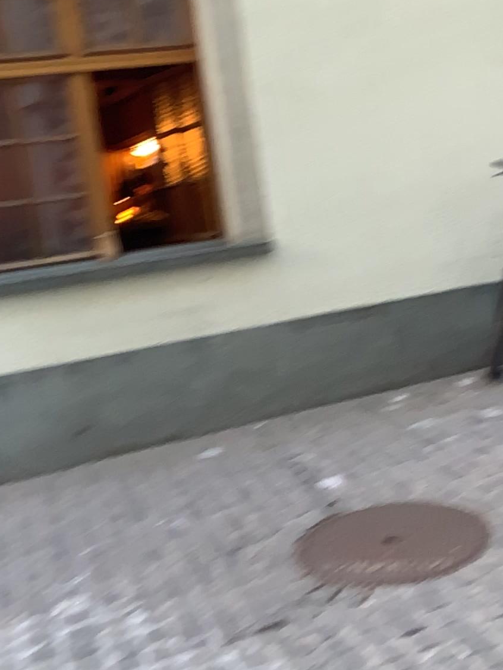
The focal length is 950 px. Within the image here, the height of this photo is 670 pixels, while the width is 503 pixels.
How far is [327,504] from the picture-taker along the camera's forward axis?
3982mm

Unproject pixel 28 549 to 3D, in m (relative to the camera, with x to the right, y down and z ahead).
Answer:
(-0.92, 0.88, 4.04)

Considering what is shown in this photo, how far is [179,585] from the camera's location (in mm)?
3454

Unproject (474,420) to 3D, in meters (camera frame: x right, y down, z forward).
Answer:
(1.12, 0.43, 4.75)

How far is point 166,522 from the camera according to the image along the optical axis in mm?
4077

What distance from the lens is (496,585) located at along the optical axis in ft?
9.80

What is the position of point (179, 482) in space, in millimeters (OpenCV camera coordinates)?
(-336, 699, 4577)

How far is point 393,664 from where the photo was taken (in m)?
2.62

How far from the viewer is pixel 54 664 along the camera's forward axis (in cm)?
302

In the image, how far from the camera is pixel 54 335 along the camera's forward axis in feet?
16.5

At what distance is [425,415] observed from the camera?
4.97 meters

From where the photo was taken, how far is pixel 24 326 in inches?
196
